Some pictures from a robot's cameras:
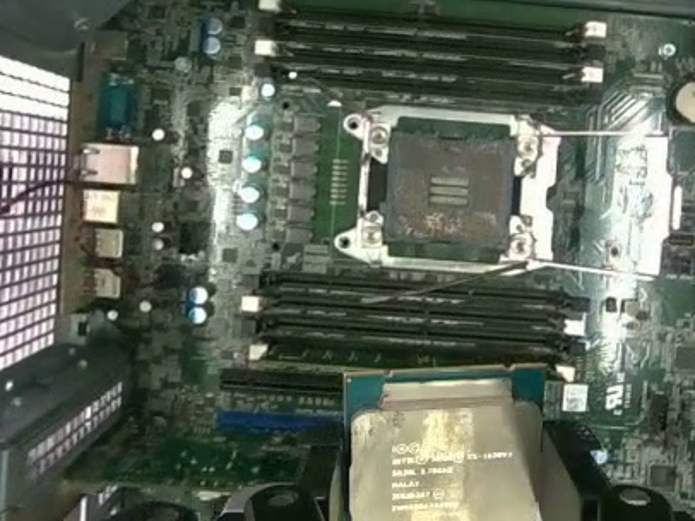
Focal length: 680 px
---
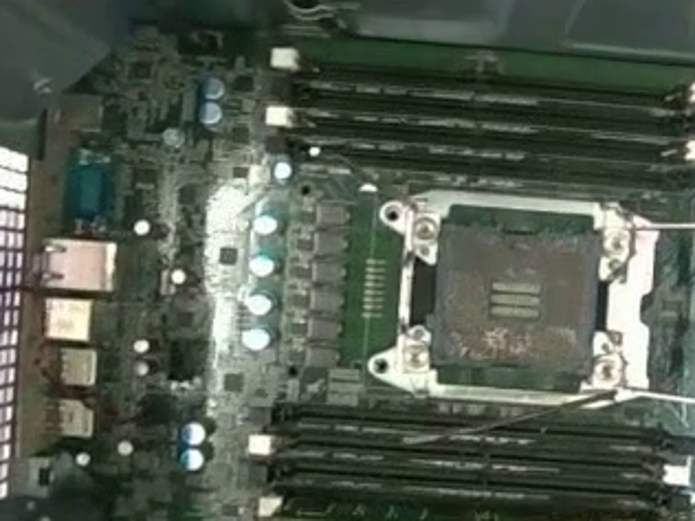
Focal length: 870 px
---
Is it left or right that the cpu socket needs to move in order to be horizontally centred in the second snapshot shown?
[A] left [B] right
A
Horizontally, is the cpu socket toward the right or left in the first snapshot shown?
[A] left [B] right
B
